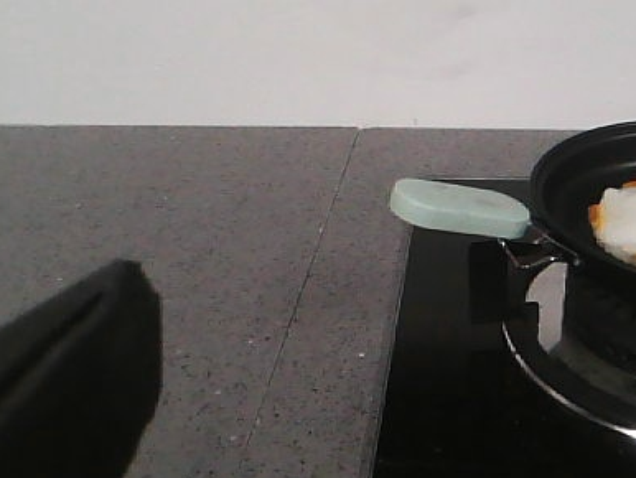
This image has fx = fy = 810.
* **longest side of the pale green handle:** 63 mm
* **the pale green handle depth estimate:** 339 mm
